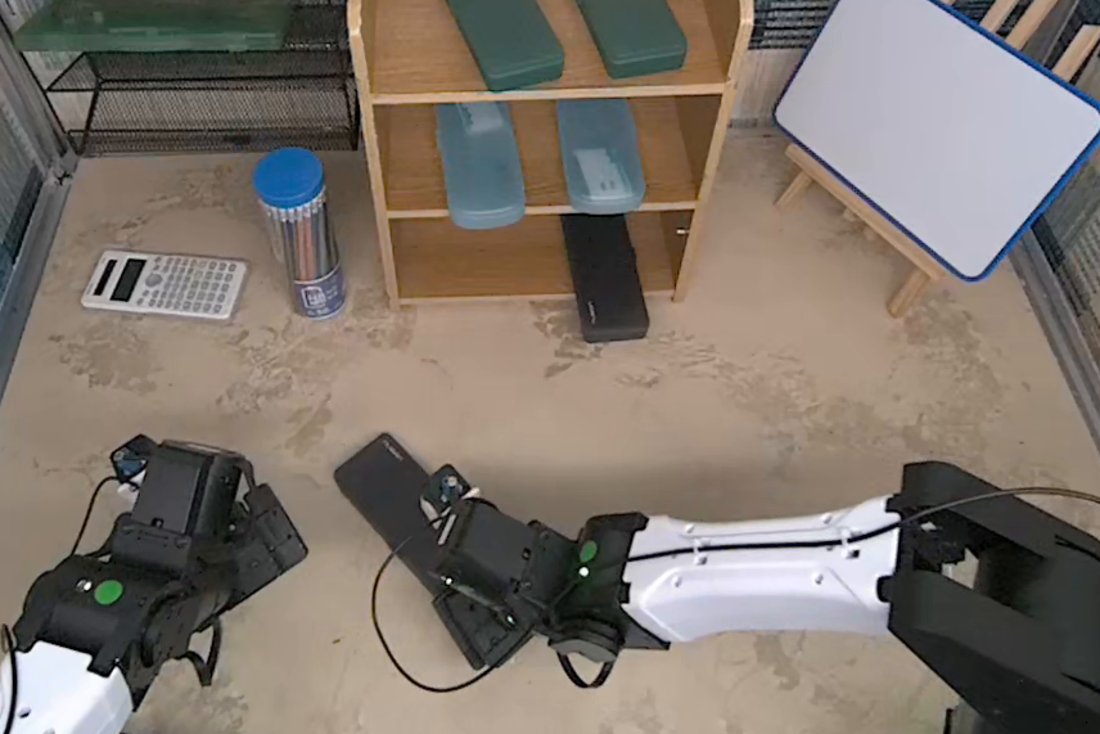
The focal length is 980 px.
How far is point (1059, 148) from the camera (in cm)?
89.2
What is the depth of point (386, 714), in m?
0.819
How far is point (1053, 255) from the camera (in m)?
1.151
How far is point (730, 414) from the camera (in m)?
0.994
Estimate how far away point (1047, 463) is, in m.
0.948
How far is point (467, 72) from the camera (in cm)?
84.2
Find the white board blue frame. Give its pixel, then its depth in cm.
(982, 140), 89.2 cm
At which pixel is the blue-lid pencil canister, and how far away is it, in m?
(291, 184), 0.933 m
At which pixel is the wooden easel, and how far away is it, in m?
(1024, 5), 0.914 m
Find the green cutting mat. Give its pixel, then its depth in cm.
(90, 19), 100.2 cm
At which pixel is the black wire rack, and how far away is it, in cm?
(161, 100), 121.1 cm
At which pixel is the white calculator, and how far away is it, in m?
(117, 282), 1.085 m
